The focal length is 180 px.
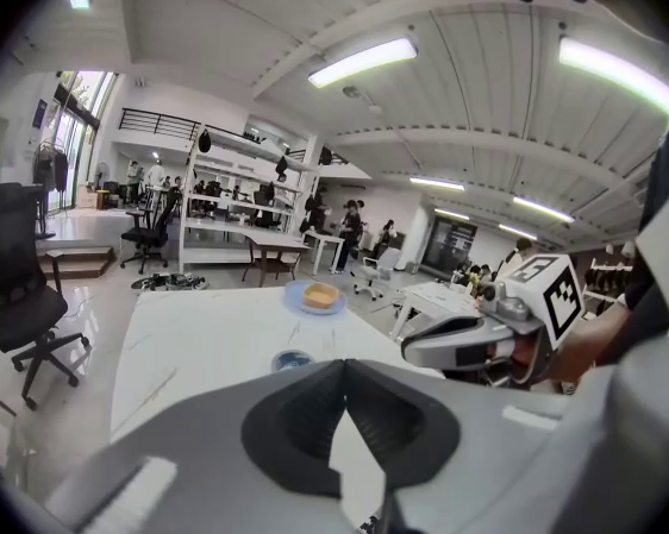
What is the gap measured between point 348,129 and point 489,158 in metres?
2.63

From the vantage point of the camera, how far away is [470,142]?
183.6 cm

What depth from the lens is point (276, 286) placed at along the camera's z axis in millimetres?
2415

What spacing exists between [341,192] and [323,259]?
2.72 m

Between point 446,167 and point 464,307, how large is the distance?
140.03 inches

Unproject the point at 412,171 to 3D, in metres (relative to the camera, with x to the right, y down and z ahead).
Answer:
(1.999, -2.481, 4.142)

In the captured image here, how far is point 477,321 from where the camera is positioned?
16.0cm

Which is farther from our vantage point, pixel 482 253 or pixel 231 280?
pixel 482 253

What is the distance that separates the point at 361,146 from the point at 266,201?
2.52 metres

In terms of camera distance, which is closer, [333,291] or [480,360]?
[480,360]

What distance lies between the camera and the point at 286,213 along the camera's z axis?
279.8cm

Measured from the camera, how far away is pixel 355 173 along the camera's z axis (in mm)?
5033

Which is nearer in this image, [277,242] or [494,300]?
[494,300]

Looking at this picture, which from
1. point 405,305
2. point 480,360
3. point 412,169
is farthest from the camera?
point 412,169

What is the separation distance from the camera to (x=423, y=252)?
5.78 m

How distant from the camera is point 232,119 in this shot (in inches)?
225.50

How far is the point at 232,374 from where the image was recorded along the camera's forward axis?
0.29 metres

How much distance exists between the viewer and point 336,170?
5341mm

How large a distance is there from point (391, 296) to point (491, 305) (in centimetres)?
328.0

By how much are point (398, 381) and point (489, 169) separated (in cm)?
417.0

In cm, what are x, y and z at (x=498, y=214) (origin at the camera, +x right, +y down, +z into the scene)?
(488.9, -162.6, 417.2)

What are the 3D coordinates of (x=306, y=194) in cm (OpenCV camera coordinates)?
(-53.1, -138.3, 327.4)

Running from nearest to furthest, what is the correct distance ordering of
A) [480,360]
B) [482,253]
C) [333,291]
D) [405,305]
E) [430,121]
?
[480,360] < [333,291] < [405,305] < [430,121] < [482,253]
